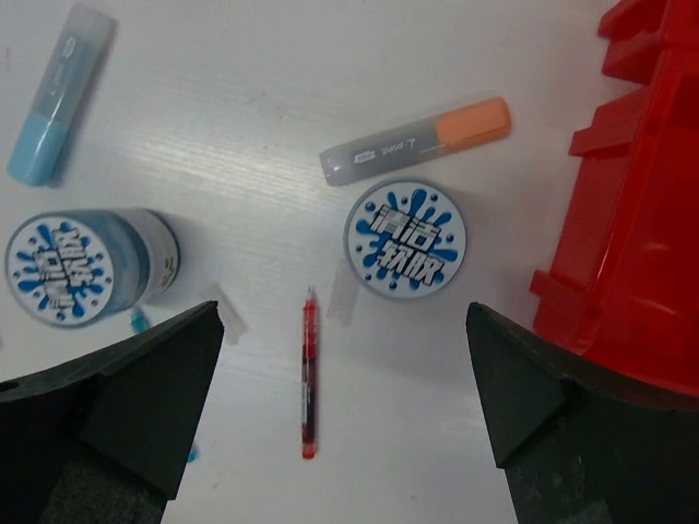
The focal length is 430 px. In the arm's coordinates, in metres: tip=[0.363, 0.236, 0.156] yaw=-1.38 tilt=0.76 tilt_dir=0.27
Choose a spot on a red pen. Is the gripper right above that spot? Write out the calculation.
Red pen: at (309, 370)
Going straight down, the gripper lands at: (358, 282)
Gap right in the picture ≈ -0.039 m
Gap up in the picture ≈ -0.073 m
Picture right, in the arm's axes = (cos(yaw), sin(yaw)) = (cos(-1.38), sin(-1.38)) = (0.190, -0.982)
Picture up, in the arm's axes = (-sin(yaw), cos(yaw)) = (0.982, 0.190)
Move = gap right × picture right + gap up × picture up = -0.039 × (0.190, -0.982) + (-0.073) × (0.982, 0.190) = (-0.079, 0.024) m
Goal = tip + move = (0.363, 0.236) + (-0.079, 0.024) = (0.284, 0.260) m
Distance to move = √((-0.079)² + 0.024²) = 0.083 m
Lined up (within 0.02 m)? 0.083 ≥ 0.02, so no
